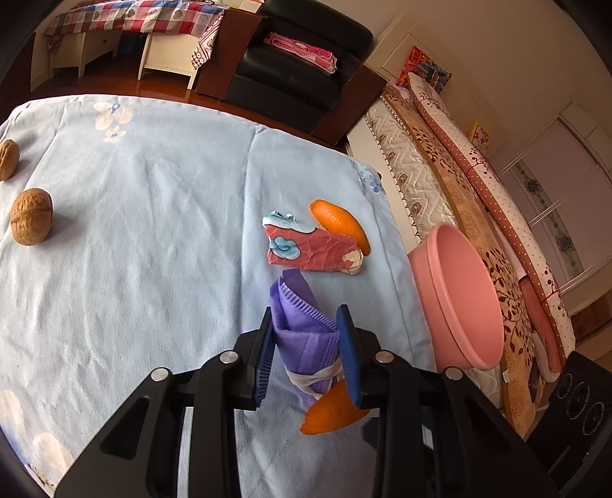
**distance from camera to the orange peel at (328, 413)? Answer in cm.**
10.3 cm

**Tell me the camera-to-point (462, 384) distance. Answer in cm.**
5.8 cm

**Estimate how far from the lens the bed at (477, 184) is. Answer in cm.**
76.0 cm

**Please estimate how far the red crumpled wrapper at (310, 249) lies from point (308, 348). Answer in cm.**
7.7 cm

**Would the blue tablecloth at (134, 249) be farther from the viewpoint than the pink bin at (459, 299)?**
No

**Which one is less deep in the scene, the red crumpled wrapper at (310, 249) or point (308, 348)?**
Point (308, 348)

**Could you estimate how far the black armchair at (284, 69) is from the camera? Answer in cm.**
91.3 cm

